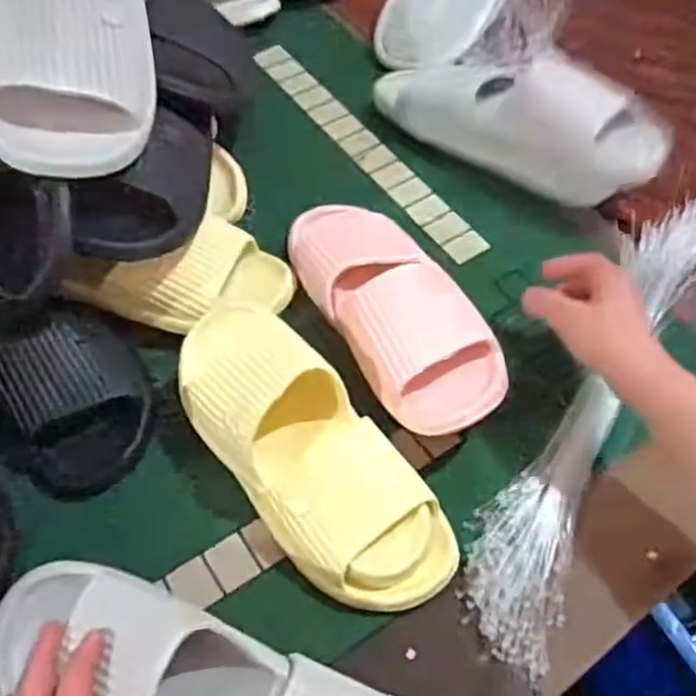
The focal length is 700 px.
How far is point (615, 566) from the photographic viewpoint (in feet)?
1.579

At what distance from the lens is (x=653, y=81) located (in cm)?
80.1

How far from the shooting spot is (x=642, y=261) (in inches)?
24.28

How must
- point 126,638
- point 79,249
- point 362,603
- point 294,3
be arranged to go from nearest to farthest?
point 126,638 < point 362,603 < point 79,249 < point 294,3

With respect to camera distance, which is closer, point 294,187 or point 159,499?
point 159,499

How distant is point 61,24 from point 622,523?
527mm

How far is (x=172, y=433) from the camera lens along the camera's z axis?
0.593 m

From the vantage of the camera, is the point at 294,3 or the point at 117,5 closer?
the point at 117,5

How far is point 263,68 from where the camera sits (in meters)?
0.847

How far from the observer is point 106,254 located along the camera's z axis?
55.6 centimetres

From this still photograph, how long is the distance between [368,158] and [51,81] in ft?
1.014

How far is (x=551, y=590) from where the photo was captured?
469mm

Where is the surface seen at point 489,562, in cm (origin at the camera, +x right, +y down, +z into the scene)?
(10.2, 15.4, 47.9)

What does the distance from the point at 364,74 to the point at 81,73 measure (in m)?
0.410

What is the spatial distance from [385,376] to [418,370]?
0.028 metres

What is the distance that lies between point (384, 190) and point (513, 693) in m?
0.483

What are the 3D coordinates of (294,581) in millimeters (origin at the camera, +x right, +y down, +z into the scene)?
(-37, 170, 496)

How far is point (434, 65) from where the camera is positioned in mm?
809

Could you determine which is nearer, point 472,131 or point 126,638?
point 126,638

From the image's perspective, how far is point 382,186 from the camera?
2.375ft

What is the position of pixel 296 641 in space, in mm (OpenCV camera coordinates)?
(-34, 200, 462)

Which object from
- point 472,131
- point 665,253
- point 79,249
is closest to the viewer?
point 79,249

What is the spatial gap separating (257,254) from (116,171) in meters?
0.146
